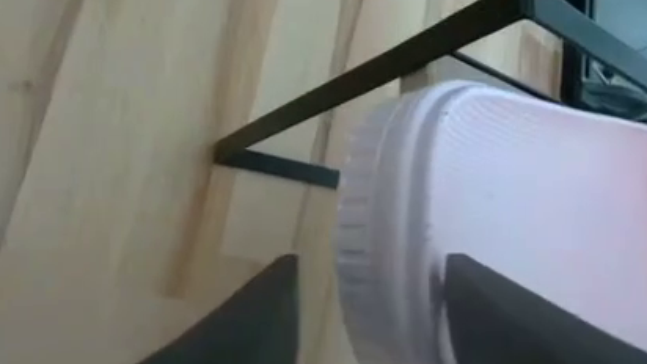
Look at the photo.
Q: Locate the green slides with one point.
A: This photo doesn't show any green slides.
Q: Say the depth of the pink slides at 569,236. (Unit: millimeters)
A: approximately 134 millimeters
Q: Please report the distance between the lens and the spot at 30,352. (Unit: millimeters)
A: approximately 205 millimeters
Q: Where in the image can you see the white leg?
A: I can't answer that: there isn't a white leg in the photo.
